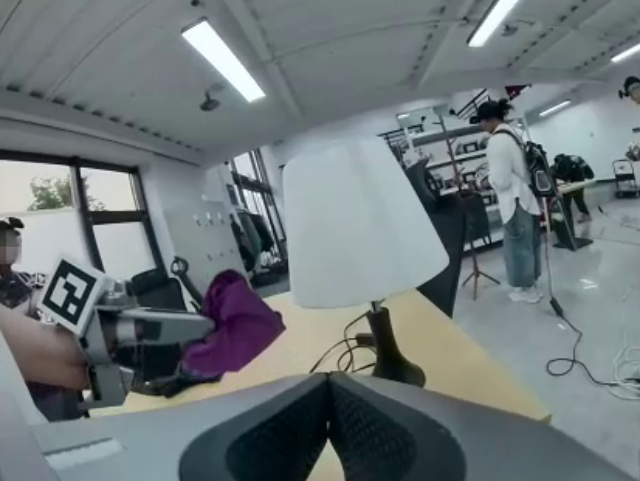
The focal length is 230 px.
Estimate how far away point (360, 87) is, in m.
3.080
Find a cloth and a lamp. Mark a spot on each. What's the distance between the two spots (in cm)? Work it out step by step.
Cloth: pixel (248, 326), depth ≈ 24.6 cm
Lamp: pixel (361, 235), depth ≈ 22.0 cm
Gap in the image plane ≈ 15.4 cm
Depth gap = 24.6 − 22.0 = 2.6 cm
Distance = √(gap in the image plane² + depth gap²) = √(15.4² + 2.6²) = 15.6 cm
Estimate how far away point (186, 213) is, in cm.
275.9
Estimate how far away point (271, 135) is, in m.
3.548
